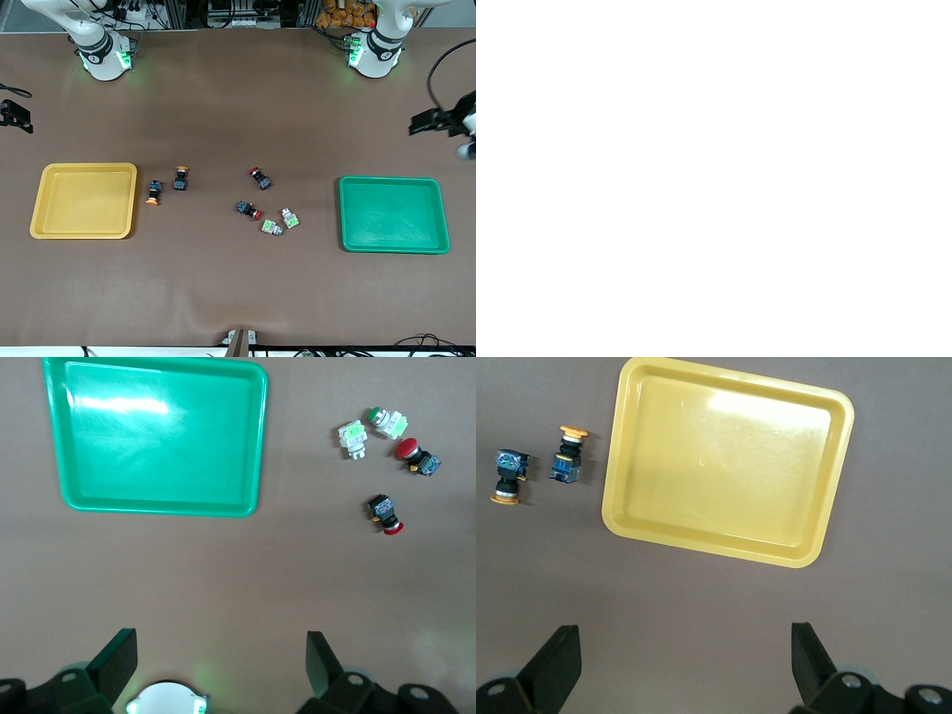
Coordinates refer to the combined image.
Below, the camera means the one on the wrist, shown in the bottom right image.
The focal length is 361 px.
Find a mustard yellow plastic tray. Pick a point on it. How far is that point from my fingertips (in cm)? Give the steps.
Where the fingertips would meet: pixel (685, 629), depth: about 16.4 cm
Mustard yellow plastic tray: pixel (730, 460), depth: about 54.1 cm
Ahead = object depth - fingertip depth = 54.1 - 16.4 = 37.7 cm
Right of the fingertips: about 4.3 cm
Down from the fingertips: about -11.7 cm
Total distance = sqrt(ahead^2 + right^2 + down^2) = sqrt(37.7^2 + 4.3^2 + (-11.7)^2) = 39.7 cm
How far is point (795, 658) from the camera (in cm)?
14.0
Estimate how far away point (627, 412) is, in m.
0.510
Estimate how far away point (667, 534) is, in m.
0.544
